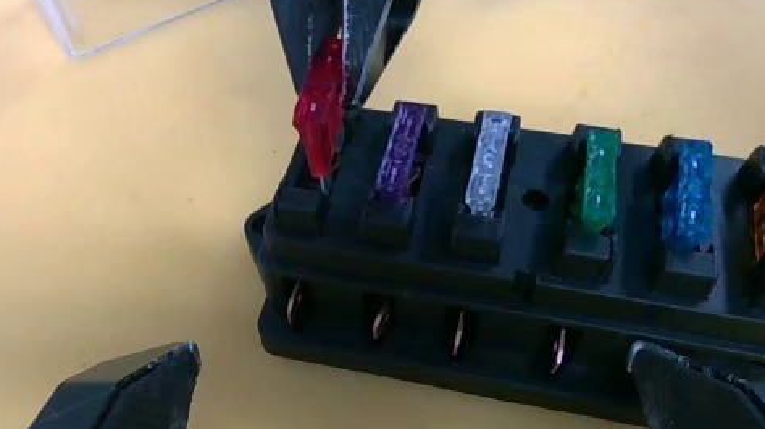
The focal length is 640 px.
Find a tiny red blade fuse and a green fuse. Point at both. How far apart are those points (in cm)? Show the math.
Tiny red blade fuse: at (320, 100), depth ~ 9.5 cm
Green fuse: at (593, 210), depth ~ 10.0 cm
Offset in the image plane ~ 4.5 cm
Depth offset = 10.0 - 9.5 = 0.5 cm
Straight-line distance = sqrt(offset in the image plane**2 + depth offset**2) = sqrt(4.5**2 + 0.5**2) = 4.5 cm
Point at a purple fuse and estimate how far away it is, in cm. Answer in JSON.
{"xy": [413, 120], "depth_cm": 11.0}
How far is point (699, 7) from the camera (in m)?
0.182
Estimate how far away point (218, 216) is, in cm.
15.1
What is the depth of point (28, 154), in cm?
16.6
